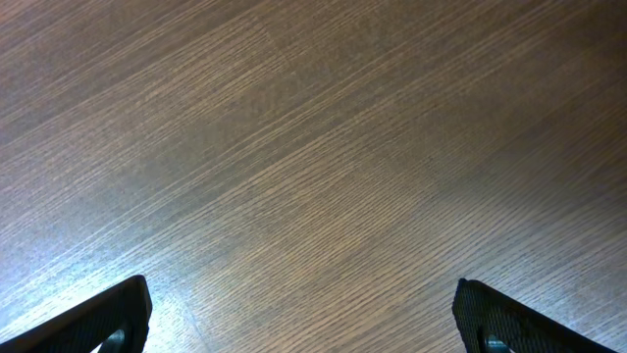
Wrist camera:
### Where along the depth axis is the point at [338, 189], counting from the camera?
24.2 cm

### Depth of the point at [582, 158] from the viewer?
23.9 cm

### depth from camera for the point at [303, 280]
23.8 cm

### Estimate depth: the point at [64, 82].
25.6 cm

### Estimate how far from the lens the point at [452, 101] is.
24.5 cm

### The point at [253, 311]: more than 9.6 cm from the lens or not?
yes

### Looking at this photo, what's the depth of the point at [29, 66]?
25.8 cm

